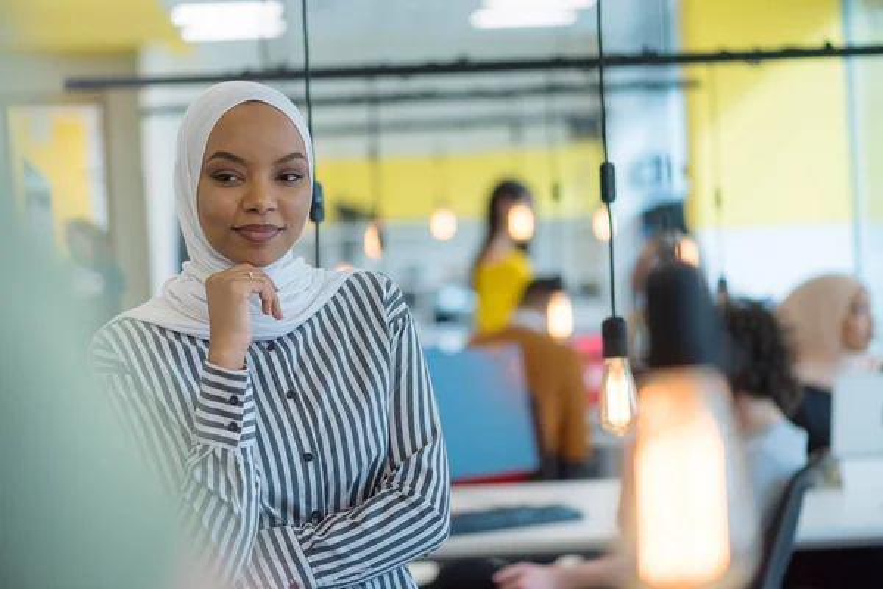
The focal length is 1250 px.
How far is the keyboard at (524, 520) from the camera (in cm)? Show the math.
Endpoints: (450, 524), (576, 509)
Real span ≈ 34.9 cm
Span in pixels = sqrt((576 - 450)^2 + (524 - 509)^2) = 127 px
Distance from the camera = focal length * real span / span in pixels = 1250 * 34.9 / 127 = 343.5 cm
